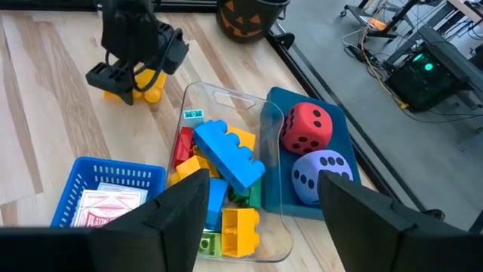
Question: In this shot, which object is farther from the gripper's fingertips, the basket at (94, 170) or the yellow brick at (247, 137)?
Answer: yellow brick

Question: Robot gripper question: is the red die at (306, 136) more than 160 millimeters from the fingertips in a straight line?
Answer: yes

